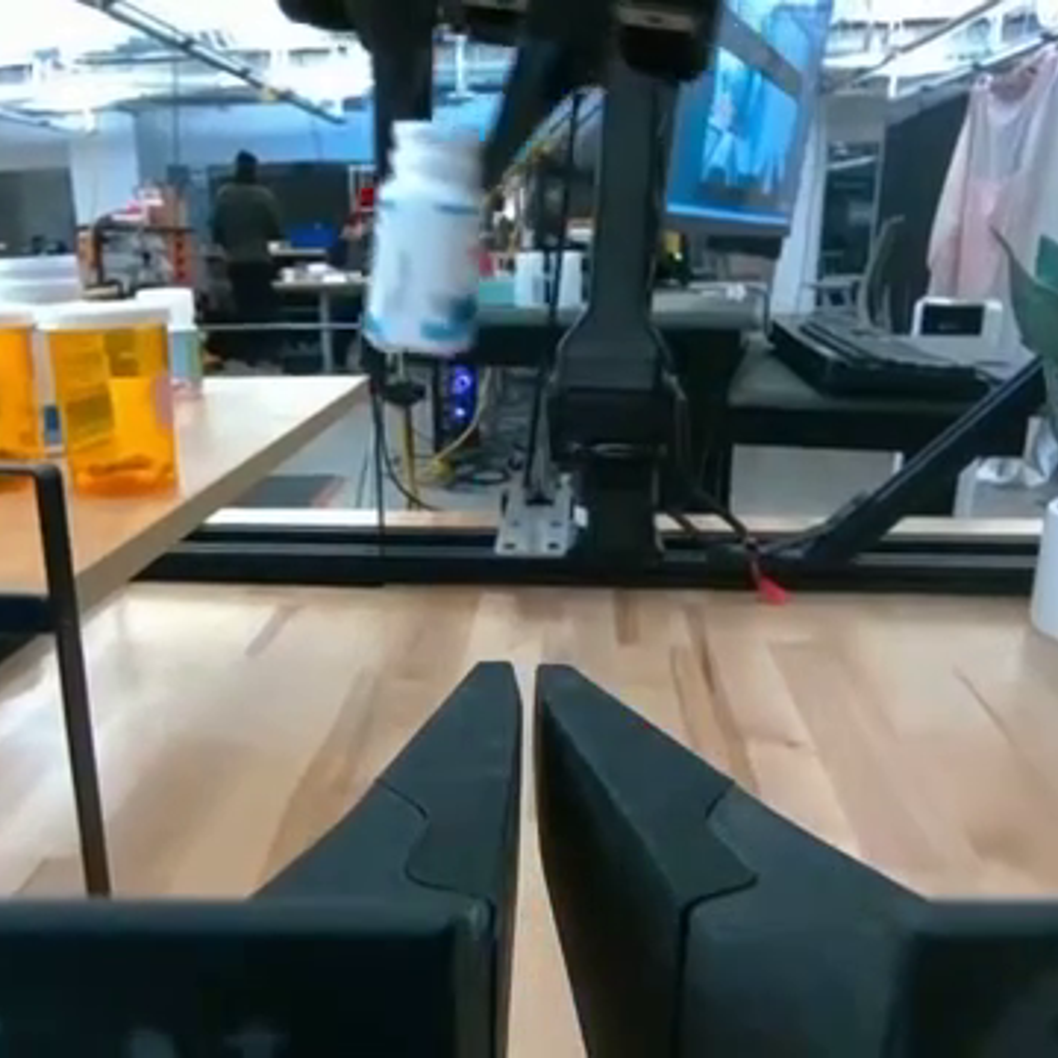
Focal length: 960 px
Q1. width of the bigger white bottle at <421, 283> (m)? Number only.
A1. 0.04

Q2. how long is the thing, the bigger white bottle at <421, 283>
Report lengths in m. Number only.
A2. 0.08

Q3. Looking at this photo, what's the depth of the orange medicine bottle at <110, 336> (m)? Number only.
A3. 0.35

